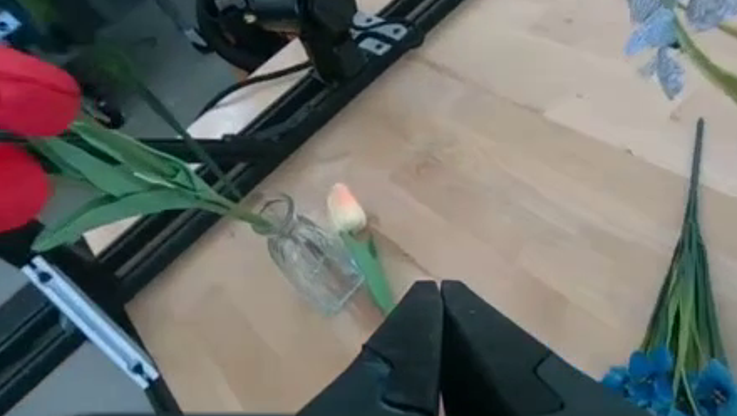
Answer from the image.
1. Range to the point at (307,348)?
It's 457 mm away.
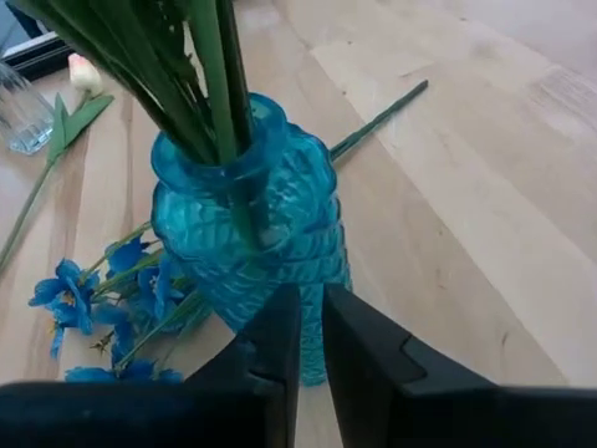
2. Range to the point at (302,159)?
It's 110 mm away.
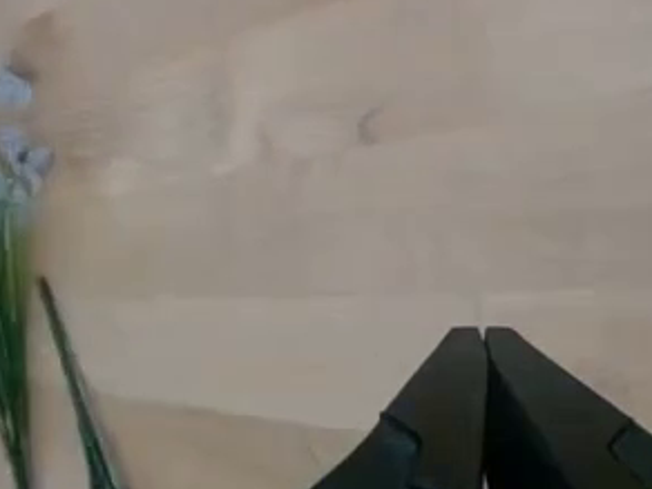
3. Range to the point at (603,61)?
It's 166 mm away.
